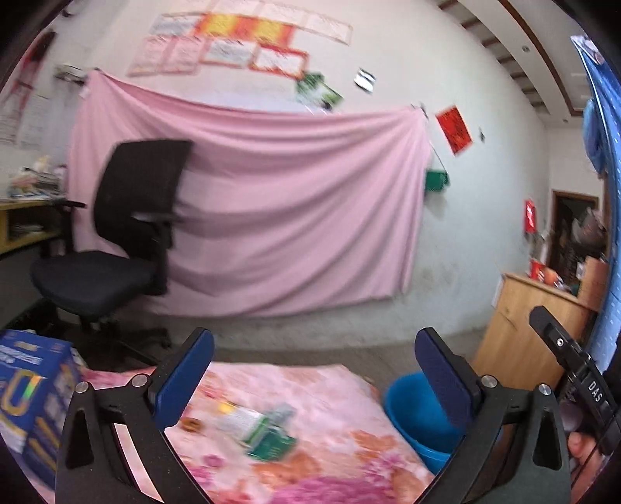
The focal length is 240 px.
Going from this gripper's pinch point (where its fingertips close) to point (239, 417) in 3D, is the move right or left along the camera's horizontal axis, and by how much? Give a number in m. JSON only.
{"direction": "left", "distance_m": 0.086}

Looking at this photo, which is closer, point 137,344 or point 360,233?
point 137,344

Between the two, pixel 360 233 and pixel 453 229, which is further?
pixel 453 229

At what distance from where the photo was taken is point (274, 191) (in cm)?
101.4

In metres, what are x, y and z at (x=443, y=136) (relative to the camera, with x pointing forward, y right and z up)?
(1.289, 0.907, 0.857)

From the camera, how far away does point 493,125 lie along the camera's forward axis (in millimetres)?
1441

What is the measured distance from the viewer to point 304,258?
1.124 meters

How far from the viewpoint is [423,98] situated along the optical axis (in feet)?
3.870

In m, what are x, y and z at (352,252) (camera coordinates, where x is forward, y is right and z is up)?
(1.179, 0.206, 0.042)

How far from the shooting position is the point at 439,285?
1550 mm

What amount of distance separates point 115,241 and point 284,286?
2.663ft

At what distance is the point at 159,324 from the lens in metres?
1.024

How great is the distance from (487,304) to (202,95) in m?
2.781

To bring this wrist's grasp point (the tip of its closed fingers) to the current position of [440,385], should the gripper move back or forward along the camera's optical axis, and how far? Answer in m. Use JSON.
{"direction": "back", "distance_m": 0.055}

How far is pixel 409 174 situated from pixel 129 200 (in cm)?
136.3

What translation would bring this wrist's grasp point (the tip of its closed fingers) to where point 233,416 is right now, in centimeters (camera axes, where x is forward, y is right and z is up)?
(10.0, -9.3, -15.2)

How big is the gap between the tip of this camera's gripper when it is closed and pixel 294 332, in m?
1.199

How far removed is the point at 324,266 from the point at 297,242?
0.173 meters

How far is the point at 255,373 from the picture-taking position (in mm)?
362

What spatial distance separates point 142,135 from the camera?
2.470 feet

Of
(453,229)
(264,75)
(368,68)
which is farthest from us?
(453,229)

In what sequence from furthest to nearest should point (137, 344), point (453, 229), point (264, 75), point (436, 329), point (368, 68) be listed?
point (436, 329) > point (453, 229) > point (368, 68) > point (264, 75) > point (137, 344)

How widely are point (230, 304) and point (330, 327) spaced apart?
1.923 feet

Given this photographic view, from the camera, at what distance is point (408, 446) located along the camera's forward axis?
0.232 meters

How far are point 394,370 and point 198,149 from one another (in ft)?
4.949

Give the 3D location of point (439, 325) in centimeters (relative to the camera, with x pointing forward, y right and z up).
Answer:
(166.5, 103.0, -51.4)

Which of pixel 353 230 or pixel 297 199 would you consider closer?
pixel 297 199
